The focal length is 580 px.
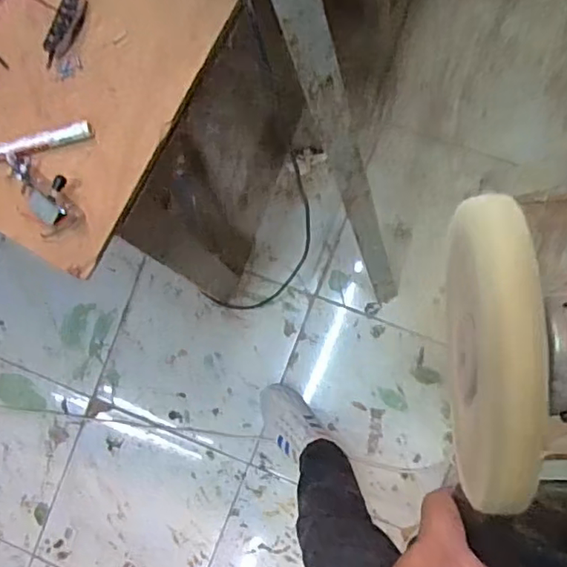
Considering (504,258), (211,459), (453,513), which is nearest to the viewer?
(504,258)

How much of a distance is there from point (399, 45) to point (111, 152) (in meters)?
0.915

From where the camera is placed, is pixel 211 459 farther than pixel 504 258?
Yes

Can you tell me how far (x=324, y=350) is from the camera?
1.248m

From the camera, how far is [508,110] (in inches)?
49.15

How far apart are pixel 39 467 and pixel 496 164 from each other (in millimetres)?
1197

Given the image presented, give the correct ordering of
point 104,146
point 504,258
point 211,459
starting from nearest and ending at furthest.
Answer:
point 504,258 < point 104,146 < point 211,459

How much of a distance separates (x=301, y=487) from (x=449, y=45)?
96.9 cm

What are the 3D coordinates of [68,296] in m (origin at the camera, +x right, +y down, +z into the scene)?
(-0.500, 0.036, 1.337)

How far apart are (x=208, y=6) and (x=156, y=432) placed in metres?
0.910

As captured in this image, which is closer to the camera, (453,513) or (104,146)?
(453,513)

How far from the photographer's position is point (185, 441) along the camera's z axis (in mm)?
1245

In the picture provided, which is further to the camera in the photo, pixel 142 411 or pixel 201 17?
pixel 142 411

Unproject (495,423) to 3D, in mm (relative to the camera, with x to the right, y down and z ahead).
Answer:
(147, 98, 393)

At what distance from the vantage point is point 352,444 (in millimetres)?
1199

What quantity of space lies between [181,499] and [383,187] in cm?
81.0

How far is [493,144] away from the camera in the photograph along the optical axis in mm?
1245

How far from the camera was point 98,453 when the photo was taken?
1.266m

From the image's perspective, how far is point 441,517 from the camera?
1.569 ft

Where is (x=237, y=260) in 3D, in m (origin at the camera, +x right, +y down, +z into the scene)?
(-0.108, -0.047, 1.342)

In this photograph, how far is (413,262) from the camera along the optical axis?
4.126 ft

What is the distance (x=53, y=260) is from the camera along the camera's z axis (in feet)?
1.976

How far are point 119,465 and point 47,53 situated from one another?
916 millimetres
